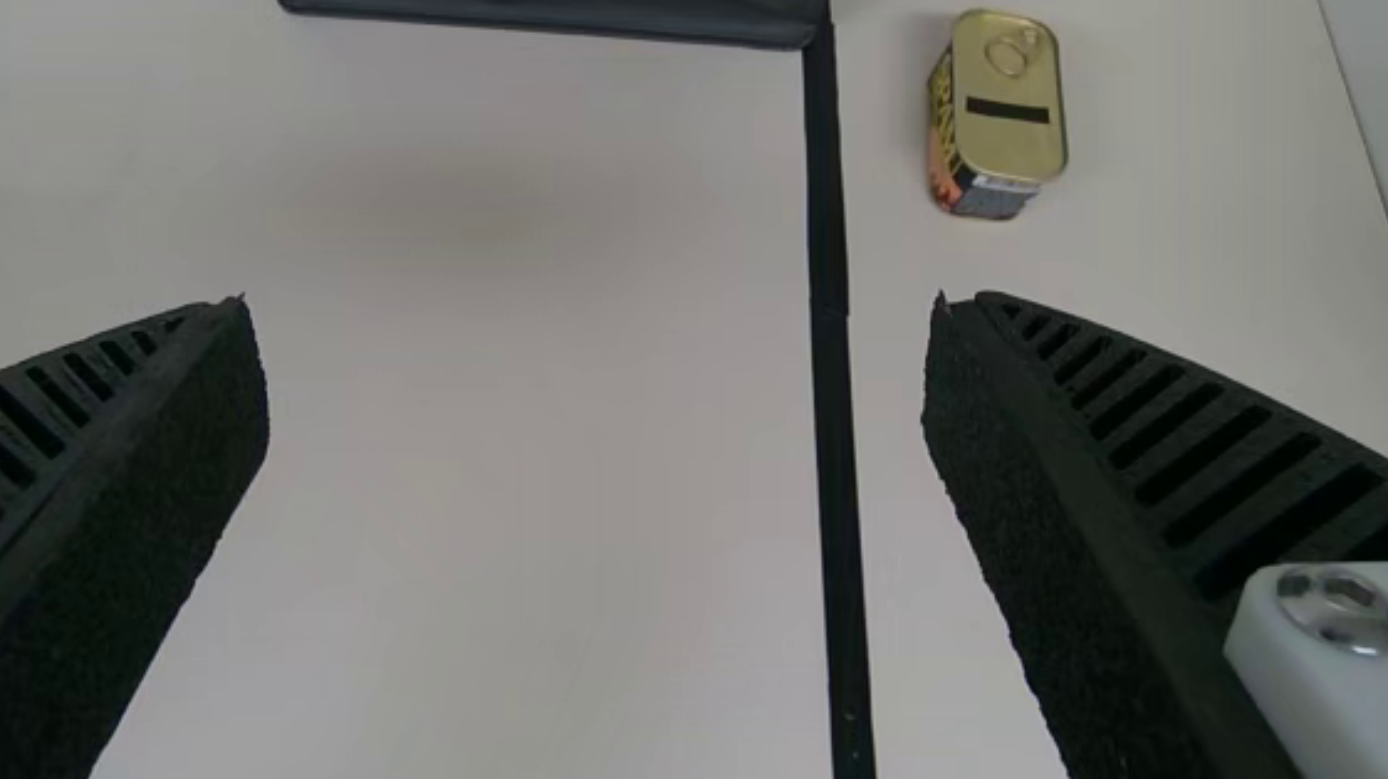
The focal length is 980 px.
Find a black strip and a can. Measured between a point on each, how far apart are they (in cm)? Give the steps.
Black strip: pixel (820, 65), depth ≈ 54.0 cm
Can: pixel (995, 102), depth ≈ 48.1 cm
Difference in the image plane ≈ 8.3 cm
Depth difference = 54.0 - 48.1 = 5.9 cm
Distance = sqrt(difference in the image plane^2 + depth difference^2) = sqrt(8.3^2 + 5.9^2) = 10.2 cm
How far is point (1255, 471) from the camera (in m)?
0.078
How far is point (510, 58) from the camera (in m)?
0.526
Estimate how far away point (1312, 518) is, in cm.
7.4
